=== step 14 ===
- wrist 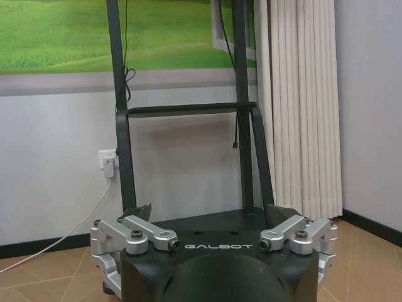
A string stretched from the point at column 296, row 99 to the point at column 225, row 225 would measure 64.9 cm.
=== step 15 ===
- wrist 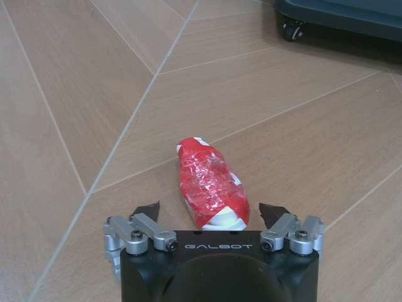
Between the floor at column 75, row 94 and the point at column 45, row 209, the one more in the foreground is the point at column 45, row 209.
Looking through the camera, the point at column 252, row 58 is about 39.3 cm away.
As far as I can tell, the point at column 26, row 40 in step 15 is 34.1 cm from the camera.
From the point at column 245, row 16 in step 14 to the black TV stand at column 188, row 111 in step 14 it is 60.1 cm.
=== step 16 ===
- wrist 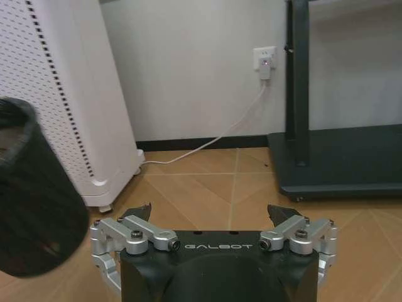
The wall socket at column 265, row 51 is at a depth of 97.8 cm.
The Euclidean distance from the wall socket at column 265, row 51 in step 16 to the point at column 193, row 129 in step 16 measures 46.5 cm.
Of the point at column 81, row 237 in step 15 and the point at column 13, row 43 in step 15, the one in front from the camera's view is the point at column 81, row 237 in step 15.
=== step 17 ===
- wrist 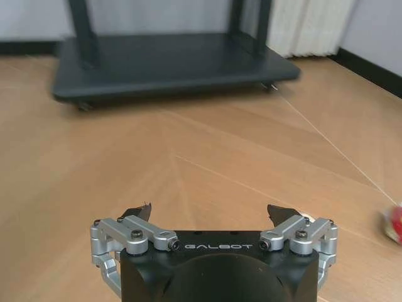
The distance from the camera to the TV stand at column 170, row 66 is 70.8 cm.
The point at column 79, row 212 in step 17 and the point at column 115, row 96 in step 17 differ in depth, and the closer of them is the point at column 79, row 212 in step 17.
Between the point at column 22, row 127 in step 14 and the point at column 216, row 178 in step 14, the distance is 89.0 cm.
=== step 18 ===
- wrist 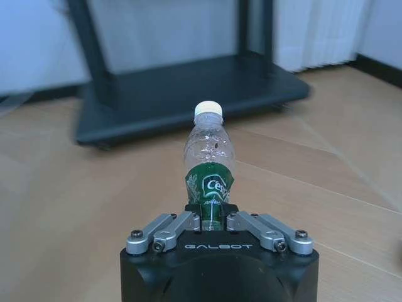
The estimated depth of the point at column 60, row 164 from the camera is 67.6 cm.
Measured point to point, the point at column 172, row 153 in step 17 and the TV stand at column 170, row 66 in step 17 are 29.7 cm apart.
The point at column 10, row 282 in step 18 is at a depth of 42.9 cm.
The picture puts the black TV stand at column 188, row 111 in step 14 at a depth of 90.9 cm.
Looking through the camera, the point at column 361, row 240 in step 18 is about 45.0 cm away.
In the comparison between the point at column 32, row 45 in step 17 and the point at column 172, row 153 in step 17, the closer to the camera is the point at column 172, row 153 in step 17.
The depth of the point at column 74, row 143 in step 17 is 55.6 cm.
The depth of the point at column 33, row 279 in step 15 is 17.7 cm.
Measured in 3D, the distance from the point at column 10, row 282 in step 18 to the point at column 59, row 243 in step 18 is 9.0 cm.
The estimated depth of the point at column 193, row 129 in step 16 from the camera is 119.4 cm.
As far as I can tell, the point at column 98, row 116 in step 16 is 76.0 cm from the camera.
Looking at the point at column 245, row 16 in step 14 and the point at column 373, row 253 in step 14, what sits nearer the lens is the point at column 373, row 253 in step 14.
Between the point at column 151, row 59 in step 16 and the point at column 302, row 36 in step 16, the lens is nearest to the point at column 302, row 36 in step 16.
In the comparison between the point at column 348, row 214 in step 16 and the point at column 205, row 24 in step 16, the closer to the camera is the point at column 348, row 214 in step 16.
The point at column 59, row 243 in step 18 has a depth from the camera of 48.3 cm.
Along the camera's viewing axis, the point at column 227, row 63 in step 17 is 75.5 cm out.
